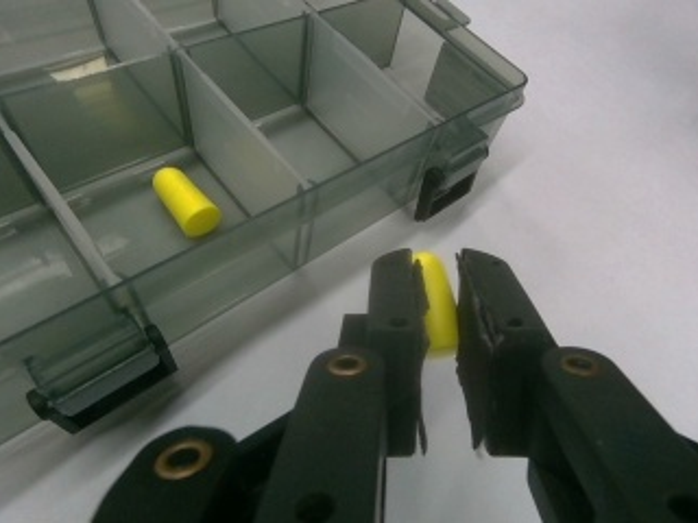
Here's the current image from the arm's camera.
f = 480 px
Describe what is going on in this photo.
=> A black two-fingered gripper reaches in from the bottom of the view with a yellow foam-like piece between its fingertips. Next to it is an open, see-through grey box split into compartments, one of which holds another yellow piece.
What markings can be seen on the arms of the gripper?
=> Brass-coloured rings around holes
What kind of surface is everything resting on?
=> A plain white surface
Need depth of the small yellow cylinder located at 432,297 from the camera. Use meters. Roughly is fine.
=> 0.09 metres
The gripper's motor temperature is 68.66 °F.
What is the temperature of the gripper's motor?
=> The gripper's motor is at 68.66 °F.
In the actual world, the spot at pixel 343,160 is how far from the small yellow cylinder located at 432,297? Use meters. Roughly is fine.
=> 0.10 metres
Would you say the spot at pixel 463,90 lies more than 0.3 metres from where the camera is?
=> No
